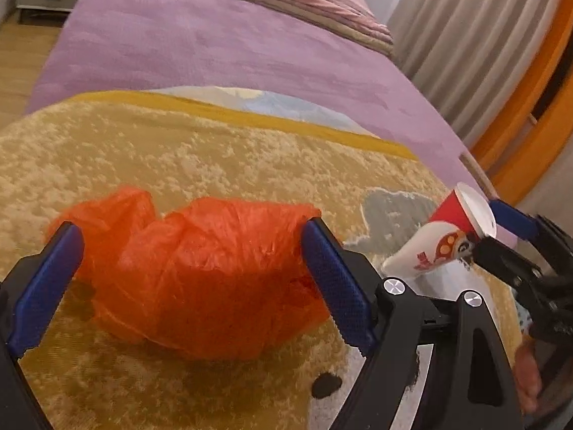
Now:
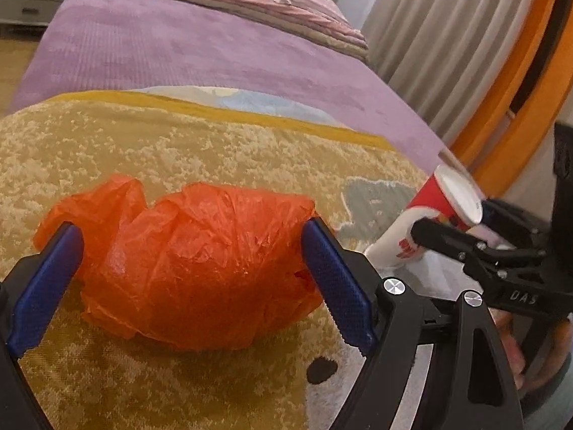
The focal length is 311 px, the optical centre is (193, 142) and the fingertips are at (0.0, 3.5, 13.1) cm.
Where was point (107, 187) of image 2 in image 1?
[116, 197]
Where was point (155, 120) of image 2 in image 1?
[177, 125]
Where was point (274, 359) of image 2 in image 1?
[282, 373]
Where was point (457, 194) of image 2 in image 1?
[474, 208]
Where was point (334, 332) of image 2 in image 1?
[341, 346]
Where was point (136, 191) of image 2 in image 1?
[147, 201]
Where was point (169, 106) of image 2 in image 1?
[191, 109]
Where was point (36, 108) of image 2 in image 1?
[55, 109]
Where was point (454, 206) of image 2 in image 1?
[472, 221]
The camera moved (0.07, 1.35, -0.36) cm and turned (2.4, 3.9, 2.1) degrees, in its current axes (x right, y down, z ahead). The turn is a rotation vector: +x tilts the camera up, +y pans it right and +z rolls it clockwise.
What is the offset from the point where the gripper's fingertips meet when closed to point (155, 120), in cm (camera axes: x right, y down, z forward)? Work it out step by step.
Match in image 1: (177, 125)
Lens distortion: small
With the camera's turn undone = (177, 125) rotated by (-2.4, -3.9, -2.1) degrees = (155, 139)
Shift in y = 139 − 120 = 19 px
Pixels from centre = 139 − 142 = -3 px
Depth = (focal length × move down − pixels from centre × move ahead) ÷ shift = (311 × 1.35 − (-3) × (-0.36)) ÷ 19 = (419.85 − 1.08) ÷ 19 = 418.77 ÷ 19 = 22.0 cm
Right of the camera = (x − centre x) × depth ÷ focal length = (155 − 193) × 22.0 ÷ 311 = -2.7 cm
Down from the camera = (y − centre y) × depth ÷ focal length = (120 − 142) × 22.0 ÷ 311 = -1.6 cm
Offset = (right, down, depth) − fingertips = (-2.7, -1.6, 22.0) − (0.0, 3.5, 13.1) = (-2.7, -5.1, 8.9) cm
If I closed now, would that point be between the fingertips? no
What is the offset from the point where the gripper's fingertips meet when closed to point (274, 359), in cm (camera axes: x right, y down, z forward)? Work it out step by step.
Match in image 1: (282, 373)
Lens distortion: too large to triangulate
Estimated depth ≈ 12.3 cm
Right of the camera ≈ 4.1 cm
Down from the camera ≈ 10.8 cm
Offset = (right, down, depth) − fingertips = (4.1, 10.8, 12.3) − (0.0, 3.5, 13.1) = (4.1, 7.3, -0.8) cm
If I closed now, would that point be between the fingertips? no
